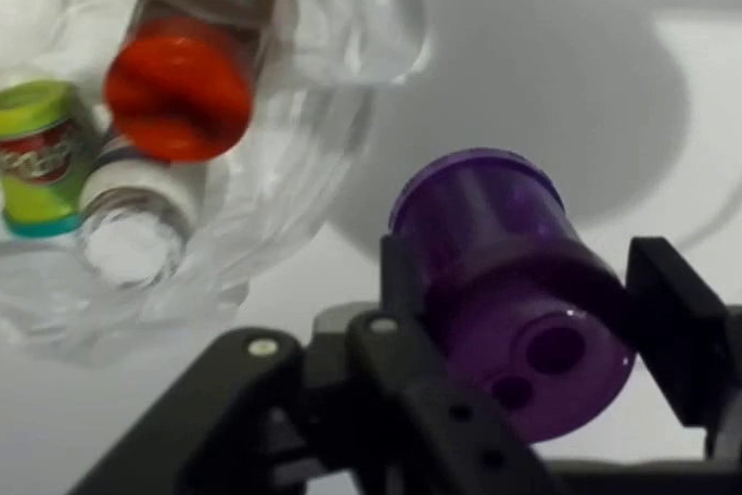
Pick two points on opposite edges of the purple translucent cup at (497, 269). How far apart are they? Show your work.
Physical size: about 6.7 cm
Endpoints: (426, 167), (598, 415)
Size in the image = sqrt((598 - 426)^2 + (415 - 167)^2) = 302 px
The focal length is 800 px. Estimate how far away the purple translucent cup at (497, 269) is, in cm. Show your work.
Depth = focal length * physical size / size in the image = 800 * 6.7 / 302 = 17.7 cm
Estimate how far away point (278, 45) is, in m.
0.33
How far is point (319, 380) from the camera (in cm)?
11.8
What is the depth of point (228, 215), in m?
0.36
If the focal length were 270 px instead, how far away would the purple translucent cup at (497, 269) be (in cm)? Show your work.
Depth = focal length * physical size / size in the image = 270 * 6.7 / 302 = 6.0 cm
